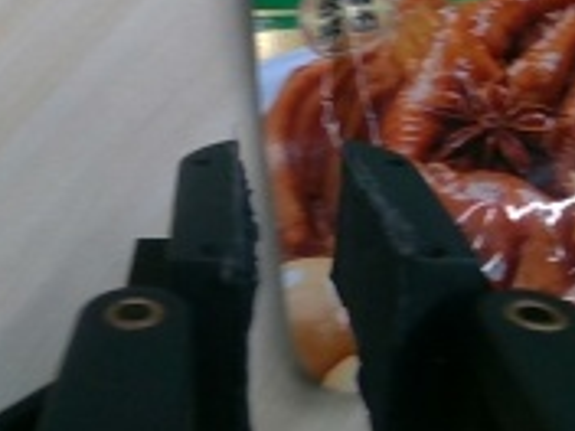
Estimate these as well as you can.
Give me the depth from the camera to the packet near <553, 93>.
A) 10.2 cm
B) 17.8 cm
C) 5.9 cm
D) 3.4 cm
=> B
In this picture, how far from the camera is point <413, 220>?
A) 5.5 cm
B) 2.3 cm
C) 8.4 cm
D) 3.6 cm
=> C
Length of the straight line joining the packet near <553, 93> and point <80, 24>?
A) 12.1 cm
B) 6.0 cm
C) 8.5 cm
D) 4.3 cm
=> A
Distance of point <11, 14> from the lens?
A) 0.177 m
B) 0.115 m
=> A
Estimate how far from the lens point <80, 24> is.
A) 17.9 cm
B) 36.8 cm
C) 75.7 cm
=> A
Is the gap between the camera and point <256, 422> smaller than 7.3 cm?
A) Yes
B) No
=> B
